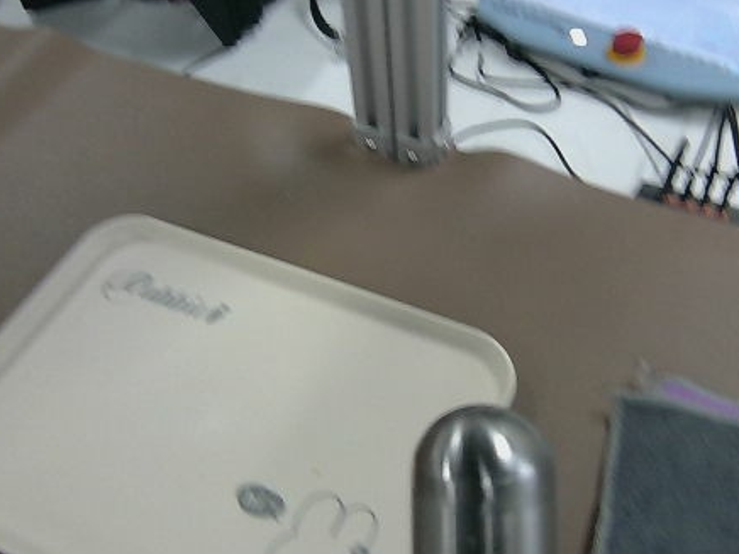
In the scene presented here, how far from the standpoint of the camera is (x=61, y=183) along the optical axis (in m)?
0.593

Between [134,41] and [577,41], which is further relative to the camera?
[134,41]

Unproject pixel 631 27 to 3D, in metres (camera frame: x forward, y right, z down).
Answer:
(0.753, 0.257, -0.244)

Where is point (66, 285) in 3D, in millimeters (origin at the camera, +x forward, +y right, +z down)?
(528, -199, 5)

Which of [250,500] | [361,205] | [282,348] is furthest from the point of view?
[361,205]

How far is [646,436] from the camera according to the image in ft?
1.377

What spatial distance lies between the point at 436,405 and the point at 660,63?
0.474 meters

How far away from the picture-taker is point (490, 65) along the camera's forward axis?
800 millimetres

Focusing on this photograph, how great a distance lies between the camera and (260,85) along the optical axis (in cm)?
81.3

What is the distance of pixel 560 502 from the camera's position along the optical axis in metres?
0.415

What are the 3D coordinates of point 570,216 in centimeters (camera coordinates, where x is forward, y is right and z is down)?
(53.1, 13.8, -4.2)

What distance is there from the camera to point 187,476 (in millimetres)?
442

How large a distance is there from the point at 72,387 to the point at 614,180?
475 millimetres

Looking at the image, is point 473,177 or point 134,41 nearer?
point 473,177

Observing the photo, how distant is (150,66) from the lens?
0.671 metres

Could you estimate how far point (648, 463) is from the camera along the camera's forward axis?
0.411m

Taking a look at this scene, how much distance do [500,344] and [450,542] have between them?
1.223 feet

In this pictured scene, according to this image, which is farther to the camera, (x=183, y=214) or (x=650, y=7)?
(x=650, y=7)

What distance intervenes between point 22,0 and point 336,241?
0.597 metres

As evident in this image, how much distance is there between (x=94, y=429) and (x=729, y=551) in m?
0.352

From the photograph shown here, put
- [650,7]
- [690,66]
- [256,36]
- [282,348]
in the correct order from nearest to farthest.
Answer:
[282,348]
[690,66]
[650,7]
[256,36]

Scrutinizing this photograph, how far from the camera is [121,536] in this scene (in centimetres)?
42.5

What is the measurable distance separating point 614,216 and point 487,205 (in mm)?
87
